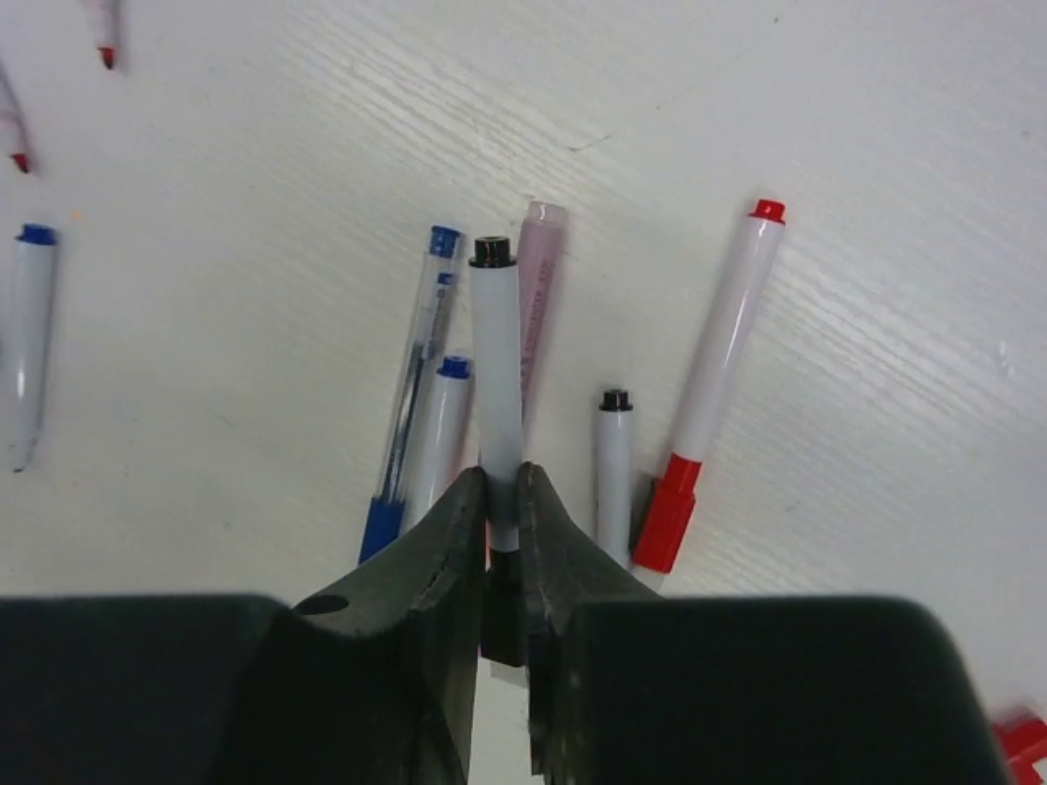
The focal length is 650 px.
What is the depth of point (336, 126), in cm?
18.0
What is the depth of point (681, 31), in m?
0.160
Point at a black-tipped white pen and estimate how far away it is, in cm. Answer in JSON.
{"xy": [494, 368], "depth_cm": 13.3}
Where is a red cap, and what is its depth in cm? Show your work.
Position in the image: (666, 524)
Endpoints: (650, 570), (686, 460)
Span in the image = sqrt((686 - 650)^2 + (570 - 460)^2) = 116 px
True span ≈ 3.3 cm
Depth = focal length * true span / span in the image = 650 * 3.3 / 116 = 18.5 cm
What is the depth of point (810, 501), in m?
0.181
